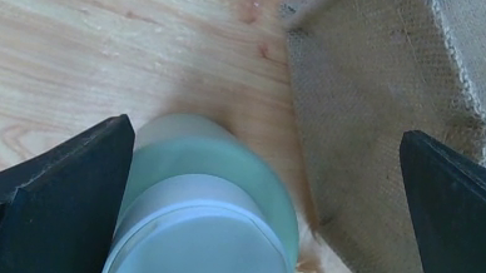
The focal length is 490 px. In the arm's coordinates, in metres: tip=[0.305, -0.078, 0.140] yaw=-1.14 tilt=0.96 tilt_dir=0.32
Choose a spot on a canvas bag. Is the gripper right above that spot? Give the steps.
Canvas bag: at (415, 44)
Going straight down, the gripper lands at: (234, 128)
Gap right in the picture ~ 0.042 m
Gap up in the picture ~ 0.028 m
Picture right, in the arm's axes = (cos(yaw), sin(yaw)) = (cos(-1.14), sin(-1.14)) = (0.418, -0.909)
Picture up, in the arm's axes = (-sin(yaw), cos(yaw)) = (0.909, 0.418)
Move = gap right * picture right + gap up * picture up = 0.042 * (0.418, -0.909) + 0.028 * (0.909, 0.418) = (0.043, -0.026) m
New position = tip + move = (0.305, -0.078) + (0.043, -0.026) = (0.348, -0.104) m
Length of the move = sqrt(0.043**2 + (-0.026)**2) = 0.050 m
Lined up (within 0.02 m)? 0.050 >= 0.02, so no
